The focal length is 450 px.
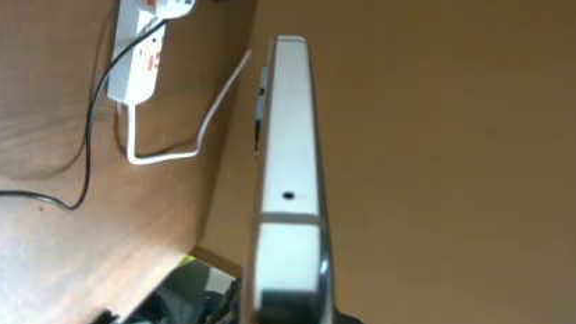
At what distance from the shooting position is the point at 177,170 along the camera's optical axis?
731 mm

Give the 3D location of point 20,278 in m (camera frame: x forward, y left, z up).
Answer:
(0.448, 0.265, -0.115)

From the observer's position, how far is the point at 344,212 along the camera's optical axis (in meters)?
0.87

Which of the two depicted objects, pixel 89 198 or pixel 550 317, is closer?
pixel 89 198

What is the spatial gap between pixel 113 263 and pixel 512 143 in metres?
0.66

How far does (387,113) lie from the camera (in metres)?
0.80

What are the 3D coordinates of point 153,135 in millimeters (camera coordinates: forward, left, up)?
(617, 184, 37)

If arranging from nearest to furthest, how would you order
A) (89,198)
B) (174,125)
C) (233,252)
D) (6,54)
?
(6,54) → (89,198) → (174,125) → (233,252)

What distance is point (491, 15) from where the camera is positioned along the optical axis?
0.72m

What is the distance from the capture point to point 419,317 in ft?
2.89

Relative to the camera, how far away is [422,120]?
2.593 ft

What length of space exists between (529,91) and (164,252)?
26.51 inches

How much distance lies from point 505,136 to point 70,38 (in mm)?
671

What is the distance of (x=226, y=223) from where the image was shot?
3.186 feet

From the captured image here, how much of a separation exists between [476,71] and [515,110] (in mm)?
91

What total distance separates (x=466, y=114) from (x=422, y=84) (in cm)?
9.1

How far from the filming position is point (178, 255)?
2.885 ft

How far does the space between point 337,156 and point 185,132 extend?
0.29 m

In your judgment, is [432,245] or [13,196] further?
[432,245]

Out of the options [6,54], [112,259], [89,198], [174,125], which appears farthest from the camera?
[174,125]

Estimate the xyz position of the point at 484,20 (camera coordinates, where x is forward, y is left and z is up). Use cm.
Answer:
(72.6, -32.1, 23.2)

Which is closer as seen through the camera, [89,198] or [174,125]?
[89,198]

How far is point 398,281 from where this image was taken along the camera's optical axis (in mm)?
876
